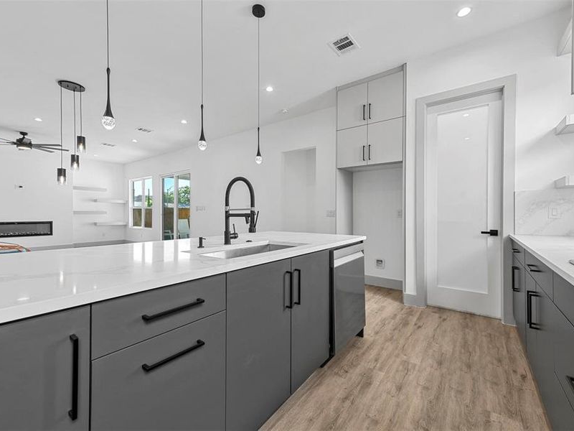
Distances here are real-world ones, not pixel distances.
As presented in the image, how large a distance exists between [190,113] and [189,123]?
24.3 inches

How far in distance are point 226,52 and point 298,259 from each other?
270 cm

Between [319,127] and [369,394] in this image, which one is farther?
[319,127]

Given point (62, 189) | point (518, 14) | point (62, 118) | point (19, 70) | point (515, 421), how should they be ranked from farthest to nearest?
point (62, 189) > point (62, 118) > point (19, 70) > point (518, 14) > point (515, 421)

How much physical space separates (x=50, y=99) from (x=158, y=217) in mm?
4309

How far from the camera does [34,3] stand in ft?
7.88

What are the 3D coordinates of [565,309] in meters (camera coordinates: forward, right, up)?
(1.06, 1.12, -0.38)

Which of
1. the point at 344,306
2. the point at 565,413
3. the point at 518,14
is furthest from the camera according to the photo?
the point at 518,14

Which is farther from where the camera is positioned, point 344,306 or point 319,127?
point 319,127

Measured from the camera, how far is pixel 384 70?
336cm

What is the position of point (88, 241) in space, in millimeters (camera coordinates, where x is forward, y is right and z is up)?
(8957, -6527, -843)

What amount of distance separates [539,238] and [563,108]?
3.95 feet

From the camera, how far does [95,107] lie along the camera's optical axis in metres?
4.62

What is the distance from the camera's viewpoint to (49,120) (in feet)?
17.1

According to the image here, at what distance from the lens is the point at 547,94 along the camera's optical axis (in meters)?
2.42

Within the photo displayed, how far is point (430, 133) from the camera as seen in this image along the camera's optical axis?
10.2 feet

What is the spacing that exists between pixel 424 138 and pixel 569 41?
129cm

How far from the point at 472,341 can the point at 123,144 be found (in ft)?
26.5

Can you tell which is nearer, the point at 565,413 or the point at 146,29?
the point at 565,413

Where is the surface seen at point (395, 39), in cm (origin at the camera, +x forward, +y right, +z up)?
(280, 114, 184)

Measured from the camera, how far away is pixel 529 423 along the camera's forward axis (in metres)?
1.38

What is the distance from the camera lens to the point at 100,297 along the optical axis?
29.3 inches

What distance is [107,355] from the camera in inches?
30.3
